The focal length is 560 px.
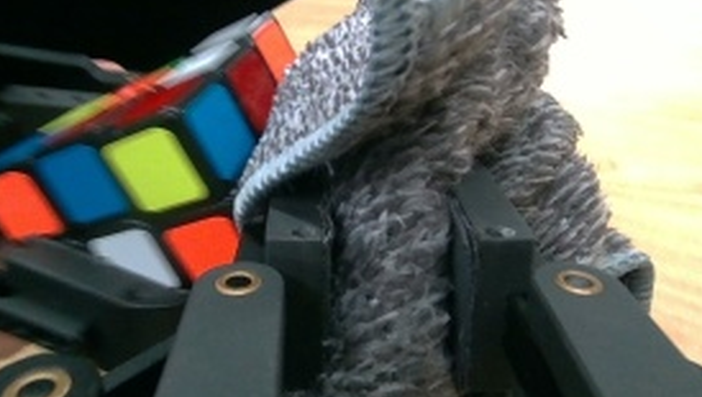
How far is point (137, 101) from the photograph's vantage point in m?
0.106

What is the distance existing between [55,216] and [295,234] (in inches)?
2.41

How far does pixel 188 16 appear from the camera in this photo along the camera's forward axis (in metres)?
1.051

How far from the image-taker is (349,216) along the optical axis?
82mm

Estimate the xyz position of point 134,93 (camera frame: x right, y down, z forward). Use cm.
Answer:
(-4.5, -2.2, 11.3)

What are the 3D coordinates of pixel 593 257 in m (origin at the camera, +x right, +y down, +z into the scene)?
(0.041, 0.010, 0.096)

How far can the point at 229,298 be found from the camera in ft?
0.217

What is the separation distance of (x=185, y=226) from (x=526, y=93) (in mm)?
64

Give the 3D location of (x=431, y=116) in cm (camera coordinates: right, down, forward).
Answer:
(1.2, -1.2, 8.2)

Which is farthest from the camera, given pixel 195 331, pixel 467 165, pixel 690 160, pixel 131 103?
pixel 690 160

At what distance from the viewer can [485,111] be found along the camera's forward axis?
0.085 meters

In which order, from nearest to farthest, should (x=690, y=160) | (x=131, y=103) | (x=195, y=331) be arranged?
(x=195, y=331) → (x=131, y=103) → (x=690, y=160)

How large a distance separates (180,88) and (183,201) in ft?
0.070

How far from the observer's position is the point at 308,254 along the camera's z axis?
0.073 metres

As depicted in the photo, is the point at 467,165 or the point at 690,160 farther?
the point at 690,160

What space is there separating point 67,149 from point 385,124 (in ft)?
0.197

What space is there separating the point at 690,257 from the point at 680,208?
31mm

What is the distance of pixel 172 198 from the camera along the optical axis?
0.099m

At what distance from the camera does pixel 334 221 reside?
8.3 cm

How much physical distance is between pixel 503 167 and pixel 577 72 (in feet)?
1.035

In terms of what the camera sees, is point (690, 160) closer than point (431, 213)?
No

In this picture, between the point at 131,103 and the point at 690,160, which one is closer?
the point at 131,103

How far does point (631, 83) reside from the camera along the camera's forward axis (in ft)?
1.145
